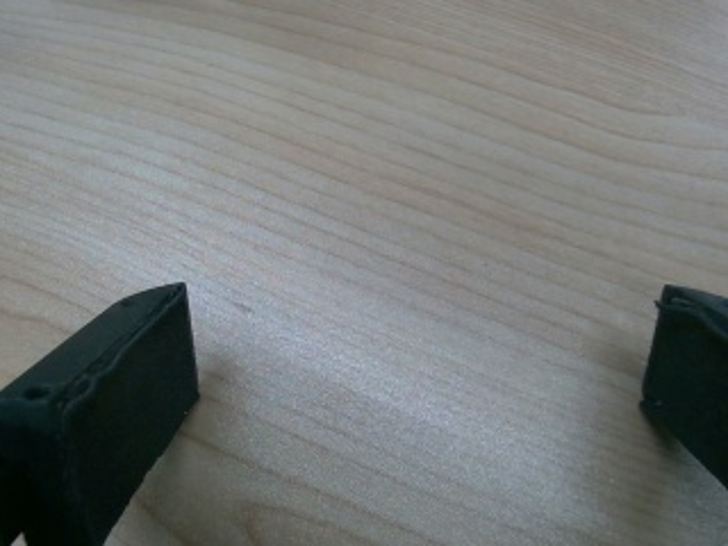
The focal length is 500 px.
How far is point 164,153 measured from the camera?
129mm

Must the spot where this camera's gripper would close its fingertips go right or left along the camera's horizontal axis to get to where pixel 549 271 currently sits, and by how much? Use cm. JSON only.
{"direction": "right", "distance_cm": 3.1}

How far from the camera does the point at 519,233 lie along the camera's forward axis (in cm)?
11.6

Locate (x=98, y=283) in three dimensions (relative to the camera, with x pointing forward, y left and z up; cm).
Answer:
(11.2, 6.0, -0.2)

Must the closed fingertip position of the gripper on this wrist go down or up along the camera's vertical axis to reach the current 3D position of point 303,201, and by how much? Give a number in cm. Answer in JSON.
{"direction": "up", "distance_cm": 2.6}

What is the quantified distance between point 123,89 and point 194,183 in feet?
0.14

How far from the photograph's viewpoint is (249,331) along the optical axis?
10.6 centimetres

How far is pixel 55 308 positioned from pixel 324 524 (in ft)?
0.24

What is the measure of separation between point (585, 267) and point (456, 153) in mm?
43

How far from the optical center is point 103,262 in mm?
115

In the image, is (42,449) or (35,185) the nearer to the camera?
(42,449)

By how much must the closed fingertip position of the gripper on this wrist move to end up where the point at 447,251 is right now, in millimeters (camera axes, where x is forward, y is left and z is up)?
(2, -8, 14)

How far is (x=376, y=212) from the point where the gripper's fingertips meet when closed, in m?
0.03

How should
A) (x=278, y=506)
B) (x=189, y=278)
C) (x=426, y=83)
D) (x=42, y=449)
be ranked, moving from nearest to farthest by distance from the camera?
1. (x=42, y=449)
2. (x=278, y=506)
3. (x=189, y=278)
4. (x=426, y=83)

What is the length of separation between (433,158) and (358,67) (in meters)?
0.04

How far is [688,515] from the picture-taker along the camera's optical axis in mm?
88

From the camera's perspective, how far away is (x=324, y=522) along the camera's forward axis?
8.9 centimetres

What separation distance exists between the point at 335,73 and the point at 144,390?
4.14 inches

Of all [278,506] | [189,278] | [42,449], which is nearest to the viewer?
[42,449]

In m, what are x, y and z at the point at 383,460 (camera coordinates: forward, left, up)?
(0.094, -0.004, -0.036)

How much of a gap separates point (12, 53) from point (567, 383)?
17.7cm

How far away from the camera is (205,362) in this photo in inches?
4.06

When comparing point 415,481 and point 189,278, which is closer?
point 415,481

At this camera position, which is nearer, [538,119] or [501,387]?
[501,387]

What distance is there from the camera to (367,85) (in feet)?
0.46

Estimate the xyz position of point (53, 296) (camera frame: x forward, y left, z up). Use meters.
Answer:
(0.111, 0.069, -0.005)

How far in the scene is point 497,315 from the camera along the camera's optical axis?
0.11 metres
